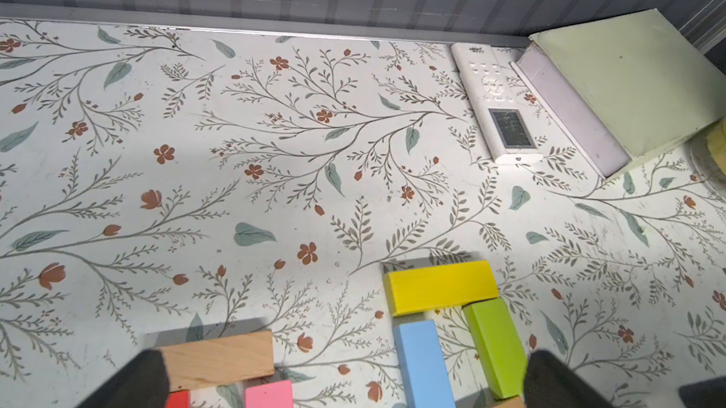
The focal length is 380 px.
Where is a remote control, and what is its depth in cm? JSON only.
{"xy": [491, 98], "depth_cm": 41.7}
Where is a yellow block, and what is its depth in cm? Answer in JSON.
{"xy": [420, 289], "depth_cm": 28.8}
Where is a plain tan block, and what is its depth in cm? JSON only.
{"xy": [218, 361], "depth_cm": 23.4}
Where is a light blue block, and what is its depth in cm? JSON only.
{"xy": [428, 389], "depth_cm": 25.2}
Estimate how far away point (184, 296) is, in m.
0.26
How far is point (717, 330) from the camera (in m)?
0.34
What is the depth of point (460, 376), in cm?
27.6
